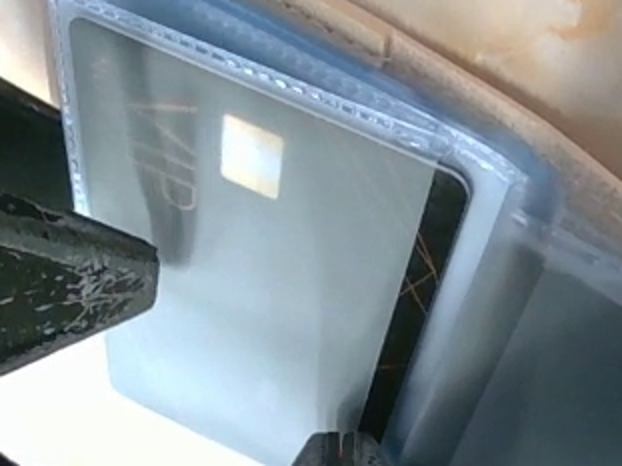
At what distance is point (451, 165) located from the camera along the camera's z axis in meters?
0.101

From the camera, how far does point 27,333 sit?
4.62 inches

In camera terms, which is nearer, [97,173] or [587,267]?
[587,267]

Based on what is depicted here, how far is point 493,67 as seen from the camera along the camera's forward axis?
0.097 metres

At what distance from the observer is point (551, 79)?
9.3 centimetres

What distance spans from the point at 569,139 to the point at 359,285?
0.122ft

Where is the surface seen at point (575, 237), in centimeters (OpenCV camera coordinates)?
(3.0, 0.0, 9.6)

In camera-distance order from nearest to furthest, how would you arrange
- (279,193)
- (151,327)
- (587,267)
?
1. (587,267)
2. (279,193)
3. (151,327)

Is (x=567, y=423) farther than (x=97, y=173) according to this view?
No

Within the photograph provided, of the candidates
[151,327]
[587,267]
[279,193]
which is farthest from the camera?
[151,327]

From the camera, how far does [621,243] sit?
94mm

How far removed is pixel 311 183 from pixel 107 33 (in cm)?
3.4

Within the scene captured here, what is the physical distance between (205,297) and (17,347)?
3.2 centimetres

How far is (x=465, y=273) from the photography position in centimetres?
10.8

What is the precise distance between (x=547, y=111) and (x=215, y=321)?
0.226ft

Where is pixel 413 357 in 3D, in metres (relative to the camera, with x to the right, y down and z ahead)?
(0.014, 0.018, 0.120)

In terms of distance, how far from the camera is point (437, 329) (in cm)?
11.5

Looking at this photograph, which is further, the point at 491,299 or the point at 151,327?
the point at 151,327

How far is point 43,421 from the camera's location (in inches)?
9.74

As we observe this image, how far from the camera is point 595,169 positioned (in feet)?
0.308

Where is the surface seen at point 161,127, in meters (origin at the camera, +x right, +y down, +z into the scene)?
(-0.021, -0.014, 0.125)

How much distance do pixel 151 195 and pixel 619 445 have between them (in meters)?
0.076
